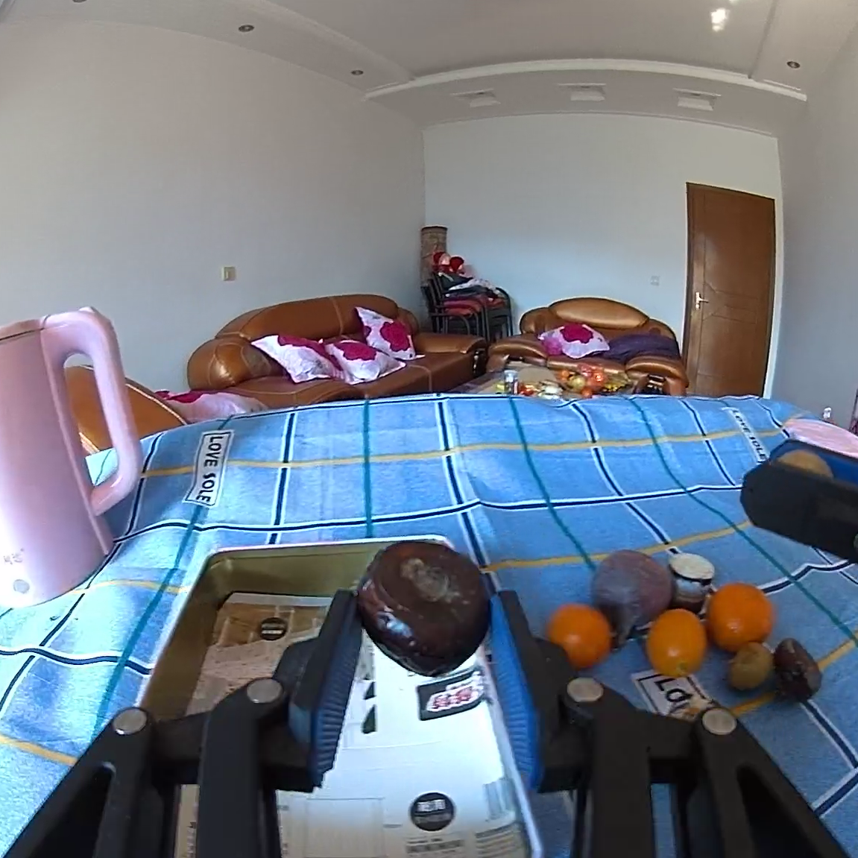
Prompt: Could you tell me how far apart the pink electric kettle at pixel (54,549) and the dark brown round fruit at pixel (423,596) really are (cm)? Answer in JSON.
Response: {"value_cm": 33.0}

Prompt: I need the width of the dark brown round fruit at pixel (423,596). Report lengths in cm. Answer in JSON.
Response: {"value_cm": 3.4}

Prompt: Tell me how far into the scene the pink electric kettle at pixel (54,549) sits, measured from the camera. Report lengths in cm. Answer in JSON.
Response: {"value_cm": 26.9}

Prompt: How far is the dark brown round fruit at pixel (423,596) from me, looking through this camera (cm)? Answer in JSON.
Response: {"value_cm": 11.2}

